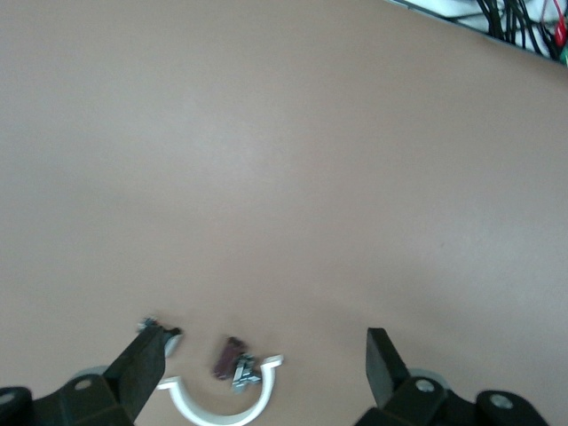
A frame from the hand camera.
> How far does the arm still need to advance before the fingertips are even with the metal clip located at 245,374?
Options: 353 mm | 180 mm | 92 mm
353 mm
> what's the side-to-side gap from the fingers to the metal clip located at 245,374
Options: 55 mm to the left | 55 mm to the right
55 mm to the left
